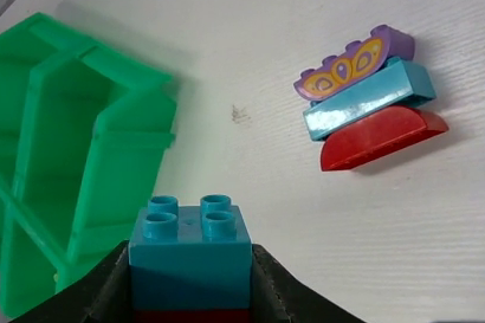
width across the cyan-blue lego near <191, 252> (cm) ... 3
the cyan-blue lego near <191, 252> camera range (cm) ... 12
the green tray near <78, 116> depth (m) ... 0.46
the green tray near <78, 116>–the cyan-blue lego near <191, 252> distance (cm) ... 37
